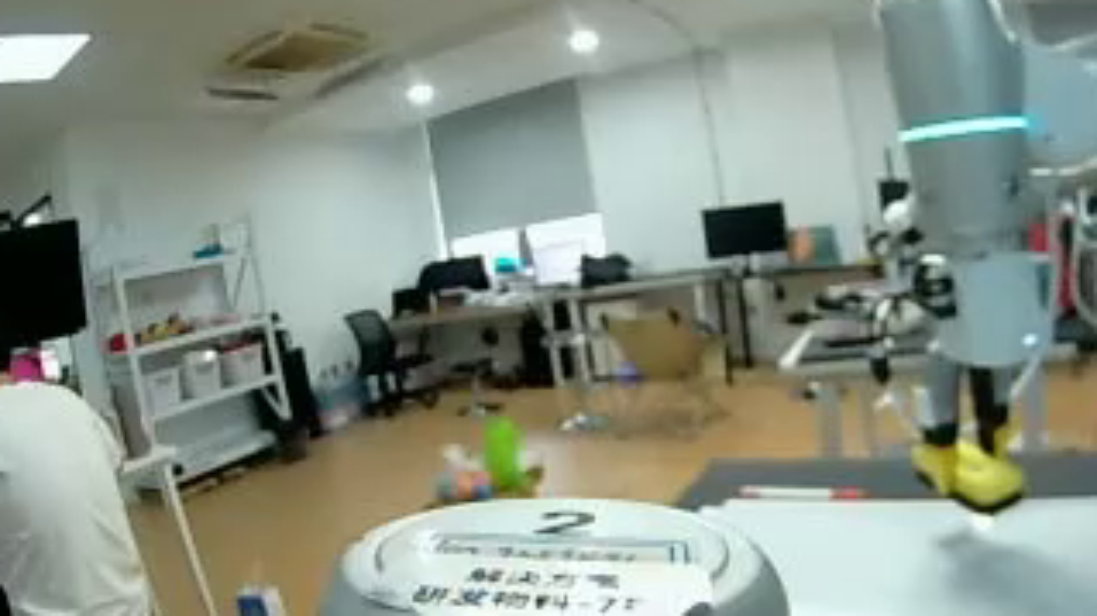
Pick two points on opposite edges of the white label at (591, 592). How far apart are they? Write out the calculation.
Physical size ≈ 3.2 cm
Endpoints: (394, 579), (709, 600)
Size in the image = sqrt((709 - 394)^2 + (600 - 579)^2) = 316 px
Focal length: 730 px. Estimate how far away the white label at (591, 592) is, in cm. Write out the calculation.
Depth = focal length * physical size / size in the image = 730 * 3.2 / 316 = 7.4 cm
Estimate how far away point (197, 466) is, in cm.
426.3
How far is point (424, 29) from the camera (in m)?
4.058
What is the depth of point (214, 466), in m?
4.342
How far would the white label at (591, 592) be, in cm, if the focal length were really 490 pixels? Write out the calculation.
Depth = focal length * physical size / size in the image = 490 * 3.2 / 316 = 5.0 cm
